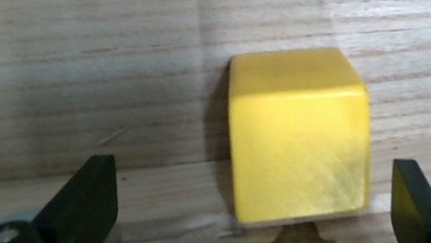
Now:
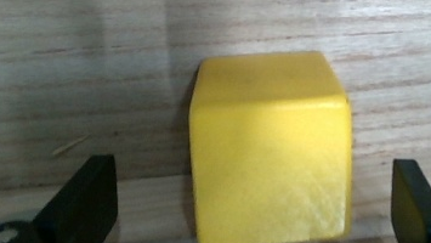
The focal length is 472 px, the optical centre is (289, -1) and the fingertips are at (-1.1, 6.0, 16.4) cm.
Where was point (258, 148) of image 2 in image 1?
[288, 132]
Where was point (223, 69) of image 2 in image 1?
[253, 64]
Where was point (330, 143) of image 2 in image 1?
[351, 127]
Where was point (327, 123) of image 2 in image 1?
[348, 109]
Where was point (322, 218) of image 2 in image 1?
[344, 193]
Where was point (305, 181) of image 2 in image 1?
[329, 161]
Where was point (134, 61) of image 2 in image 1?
[171, 59]
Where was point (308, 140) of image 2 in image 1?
[332, 124]
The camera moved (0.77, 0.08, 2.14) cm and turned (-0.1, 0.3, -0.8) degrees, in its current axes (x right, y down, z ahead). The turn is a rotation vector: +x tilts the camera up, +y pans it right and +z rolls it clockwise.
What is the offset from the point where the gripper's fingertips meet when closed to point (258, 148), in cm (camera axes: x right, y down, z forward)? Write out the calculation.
Match in image 1: (288, 132)
Lens distortion: small
With the camera's turn undone = (288, 132) rotated by (0.1, -0.3, 0.8) degrees = (284, 131)
Disparity in x = 284 - 258 = 26 px
Pixels from centre = 284 - 289 = -5 px
Depth = (focal length * move right - pixels from centre * move ahead) / disparity = (472 * 0.77 - (-5) * 2.14) / 26 = (363.44 - (-10.7)) / 26 = 374.14 / 26 = 14.4 cm
Right of the camera = (x - centre x) * depth / focal length = (258 - 289) * 14.4 / 472 = -0.9 cm
Down from the camera = (y - centre y) * depth / focal length = (148 - (-1)) * 14.4 / 472 = 4.5 cm
From the fingertips = (right, down, depth) - fingertips = (-0.9, 4.5, 14.4) - (-1.1, 6.0, 16.4) = (0.2, -1.5, -2.0) cm
If I closed now, would that point be between the fingertips? maybe
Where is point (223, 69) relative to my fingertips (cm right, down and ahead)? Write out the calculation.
Match in image 1: (253, 64)
Lens distortion: small
With the camera's turn undone = (253, 64) rotated by (0.1, -0.3, 0.8) degrees = (250, 63)
Disparity in x = 250 - 223 = 27 px
Pixels from centre = 250 - 289 = -39 px
Depth = (focal length * move right - pixels from centre * move ahead) / disparity = (472 * 0.77 - (-39) * 2.14) / 27 = (363.44 - (-83.46)) / 27 = 446.9 / 27 = 16.6 cm
Right of the camera = (x - centre x) * depth / focal length = (223 - 289) * 16.6 / 472 = -2.3 cm
Down from the camera = (y - centre y) * depth / focal length = (69 - (-1)) * 16.6 / 472 = 2.5 cm
From the fingertips = (right, down, depth) - fingertips = (-2.3, 2.5, 16.6) - (-1.1, 6.0, 16.4) = (-1.2, -3.5, 0.2) cm
If I closed now, would that point be between the fingertips? no
